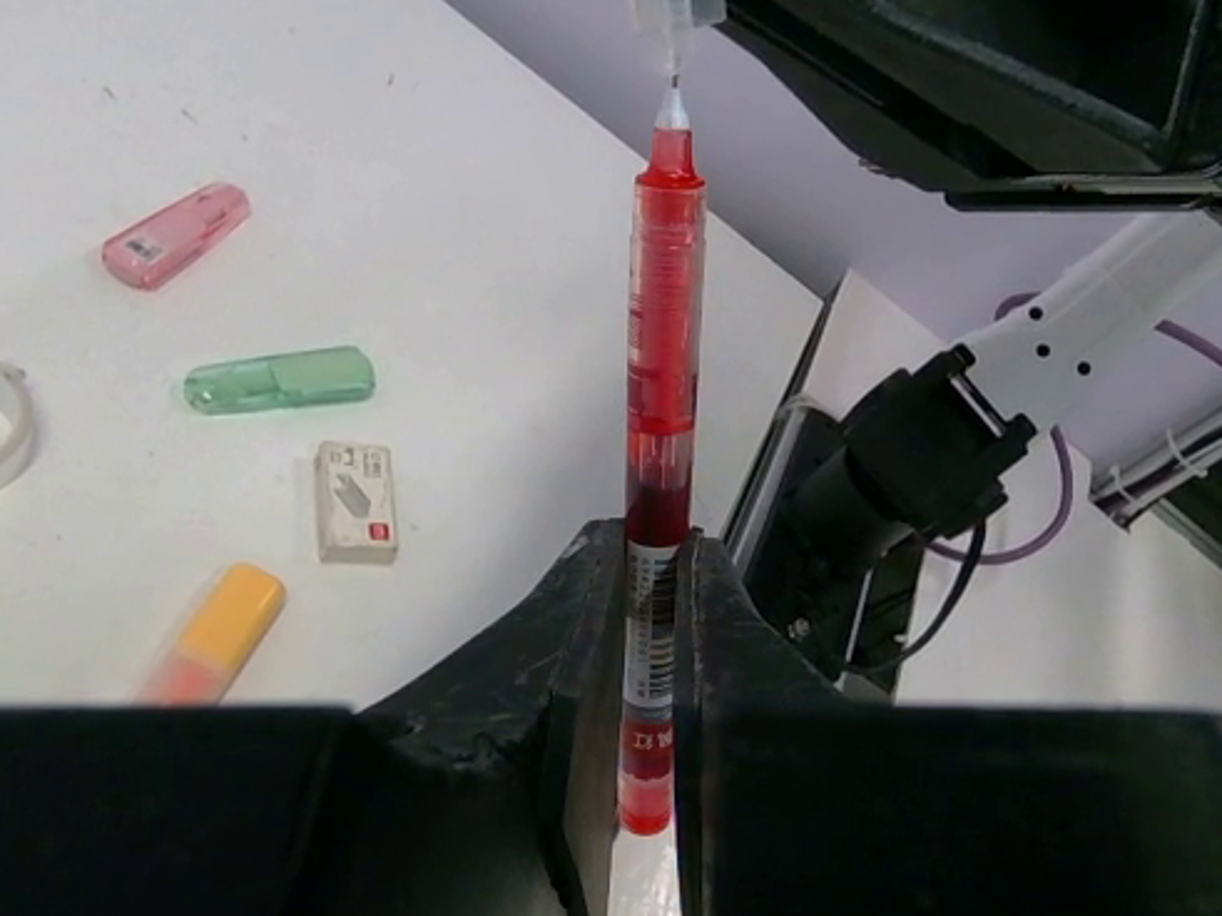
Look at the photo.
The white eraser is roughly 31 mm across.
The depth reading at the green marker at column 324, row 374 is 458 mm.
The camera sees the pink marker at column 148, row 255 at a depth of 442 mm.
